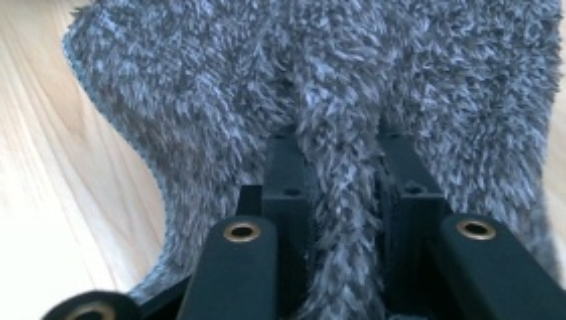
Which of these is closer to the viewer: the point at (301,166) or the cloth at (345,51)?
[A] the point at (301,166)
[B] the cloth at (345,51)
[A]
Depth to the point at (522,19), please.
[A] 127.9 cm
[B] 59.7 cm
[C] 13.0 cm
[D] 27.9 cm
[C]
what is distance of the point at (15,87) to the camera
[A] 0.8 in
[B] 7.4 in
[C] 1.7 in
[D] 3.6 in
[B]
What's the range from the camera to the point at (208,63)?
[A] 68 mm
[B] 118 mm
[B]
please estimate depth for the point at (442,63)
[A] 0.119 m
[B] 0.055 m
[A]
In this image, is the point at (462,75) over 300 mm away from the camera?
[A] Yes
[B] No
[B]
